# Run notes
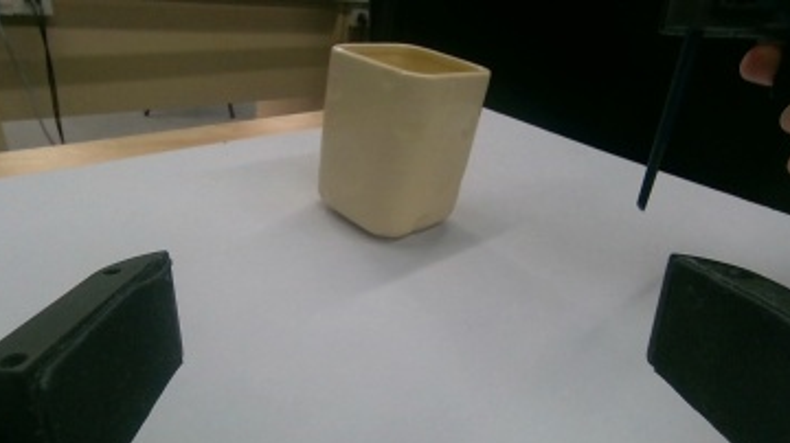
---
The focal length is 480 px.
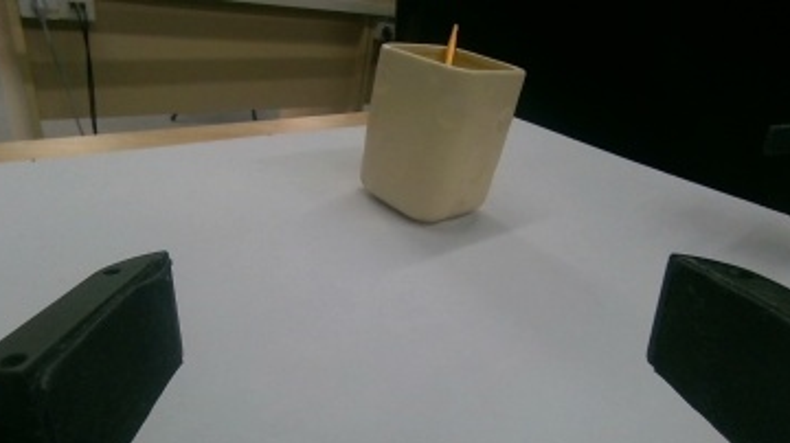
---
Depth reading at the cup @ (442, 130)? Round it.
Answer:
Approximately 12 inches.
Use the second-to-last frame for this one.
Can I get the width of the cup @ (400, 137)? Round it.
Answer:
4 inches
